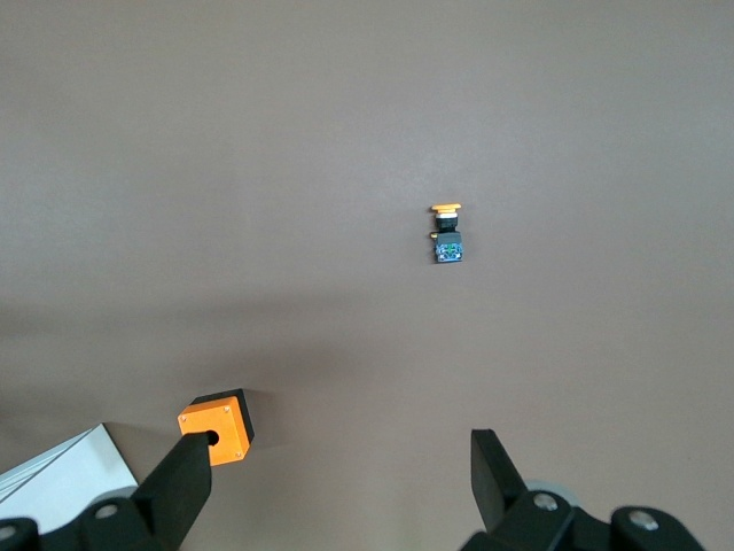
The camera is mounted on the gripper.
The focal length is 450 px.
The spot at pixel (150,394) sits 25.2 inches from the camera.
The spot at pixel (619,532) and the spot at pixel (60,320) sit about 28.6 inches from each other.
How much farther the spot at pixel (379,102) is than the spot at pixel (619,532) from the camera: 19.7 inches.
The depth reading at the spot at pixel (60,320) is 24.6 inches.
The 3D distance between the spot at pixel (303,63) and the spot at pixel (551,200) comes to 15.1 inches.
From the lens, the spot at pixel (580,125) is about 23.7 inches away.
